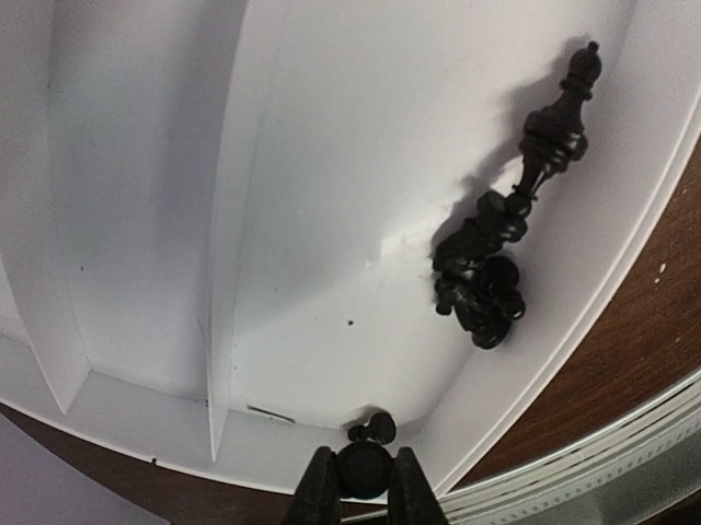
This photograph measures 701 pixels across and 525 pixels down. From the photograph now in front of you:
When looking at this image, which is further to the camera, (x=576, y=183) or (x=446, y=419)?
(x=446, y=419)

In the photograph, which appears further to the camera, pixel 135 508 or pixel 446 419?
pixel 135 508

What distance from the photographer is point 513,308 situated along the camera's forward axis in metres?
0.11

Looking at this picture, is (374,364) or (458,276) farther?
(374,364)

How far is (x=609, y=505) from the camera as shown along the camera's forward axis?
32.5 cm

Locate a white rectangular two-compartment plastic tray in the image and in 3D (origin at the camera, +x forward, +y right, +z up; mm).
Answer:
[329, 164], at (105, -9, 32)

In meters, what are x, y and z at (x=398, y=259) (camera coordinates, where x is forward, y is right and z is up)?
(0.123, 0.013, 0.004)

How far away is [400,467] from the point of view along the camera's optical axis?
0.245 feet

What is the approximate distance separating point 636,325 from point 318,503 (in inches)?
6.93

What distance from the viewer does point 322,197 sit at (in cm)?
11.1

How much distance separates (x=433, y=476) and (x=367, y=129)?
14.9 centimetres

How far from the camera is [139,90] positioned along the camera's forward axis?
0.288 ft

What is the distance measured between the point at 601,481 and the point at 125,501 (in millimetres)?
489

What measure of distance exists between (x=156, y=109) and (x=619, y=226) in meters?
0.14

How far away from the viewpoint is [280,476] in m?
0.15

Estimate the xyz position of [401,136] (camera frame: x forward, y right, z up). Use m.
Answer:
(0.101, 0.012, 0.039)

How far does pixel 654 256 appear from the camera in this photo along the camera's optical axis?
129 mm

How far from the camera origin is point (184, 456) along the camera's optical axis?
0.14 metres
